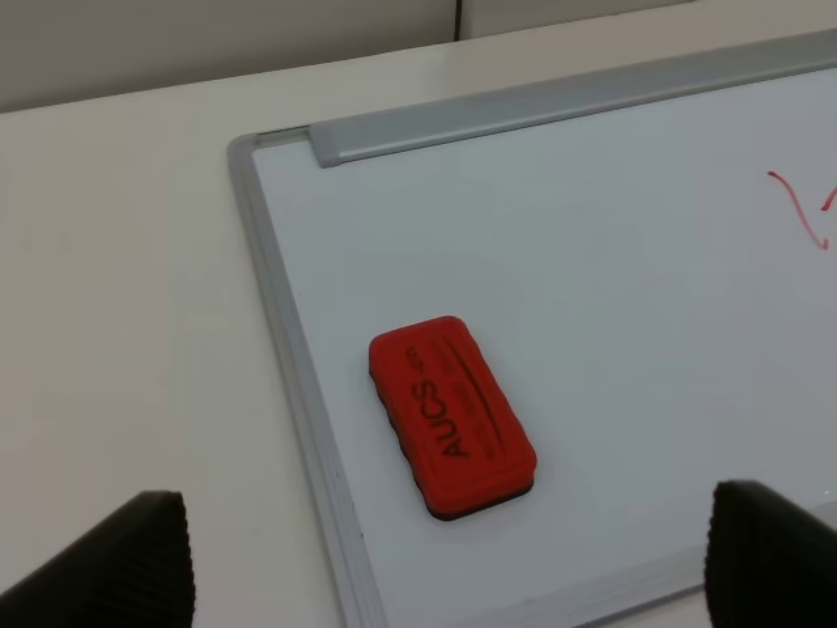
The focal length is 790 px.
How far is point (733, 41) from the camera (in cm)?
68.4
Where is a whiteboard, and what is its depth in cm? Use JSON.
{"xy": [641, 284], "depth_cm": 48.8}
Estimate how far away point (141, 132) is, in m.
0.58
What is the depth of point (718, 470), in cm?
40.6
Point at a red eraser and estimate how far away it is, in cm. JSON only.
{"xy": [466, 448], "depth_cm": 38.1}
